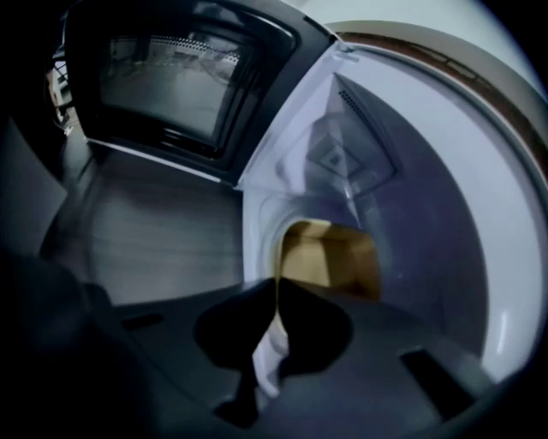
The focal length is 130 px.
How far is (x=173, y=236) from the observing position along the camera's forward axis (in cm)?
14.7

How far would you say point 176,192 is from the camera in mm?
167

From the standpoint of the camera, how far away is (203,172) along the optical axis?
19.4 cm

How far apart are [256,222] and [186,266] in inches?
4.46

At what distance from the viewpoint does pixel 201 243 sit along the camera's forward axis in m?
0.165

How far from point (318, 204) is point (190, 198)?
23.8 centimetres

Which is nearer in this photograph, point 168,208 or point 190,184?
point 168,208

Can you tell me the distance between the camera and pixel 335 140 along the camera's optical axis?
5.96 inches

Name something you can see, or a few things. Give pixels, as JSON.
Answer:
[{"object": "yellow-brown food container", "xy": [330, 256]}]

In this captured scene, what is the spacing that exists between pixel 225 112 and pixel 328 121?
118 mm

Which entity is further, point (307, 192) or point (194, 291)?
point (307, 192)

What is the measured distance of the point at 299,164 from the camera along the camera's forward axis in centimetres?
19.1

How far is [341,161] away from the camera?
0.650 ft

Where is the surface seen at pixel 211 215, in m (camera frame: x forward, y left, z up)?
(0.186, 0.099, 0.000)

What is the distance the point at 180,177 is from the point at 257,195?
5.14 inches

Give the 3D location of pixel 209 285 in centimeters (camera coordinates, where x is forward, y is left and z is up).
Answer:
(14.9, 8.9, -9.4)

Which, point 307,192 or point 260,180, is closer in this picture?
point 260,180

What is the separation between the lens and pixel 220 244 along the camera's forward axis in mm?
179
